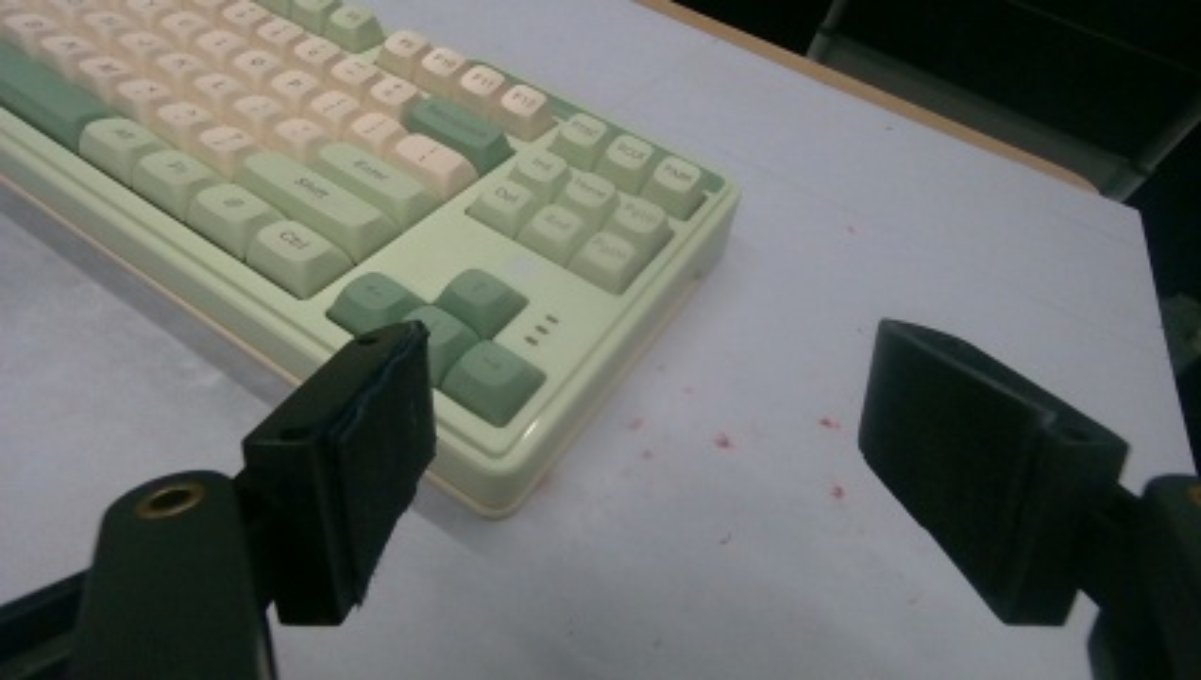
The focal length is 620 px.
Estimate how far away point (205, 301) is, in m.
0.167
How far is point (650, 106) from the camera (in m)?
0.335
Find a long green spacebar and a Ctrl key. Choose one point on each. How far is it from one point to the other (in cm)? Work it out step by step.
Long green spacebar: at (55, 106), depth ≈ 18.6 cm
Ctrl key: at (293, 256), depth ≈ 16.3 cm
Offset in the image plane ≈ 9.6 cm
Depth offset = 18.6 − 16.3 = 2.3 cm
Total distance = √(offset in the image plane² + depth offset²) = √(9.6² + 2.3²) = 9.9 cm
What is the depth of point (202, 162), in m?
0.188
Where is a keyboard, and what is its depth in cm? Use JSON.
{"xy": [338, 179], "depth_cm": 19.1}
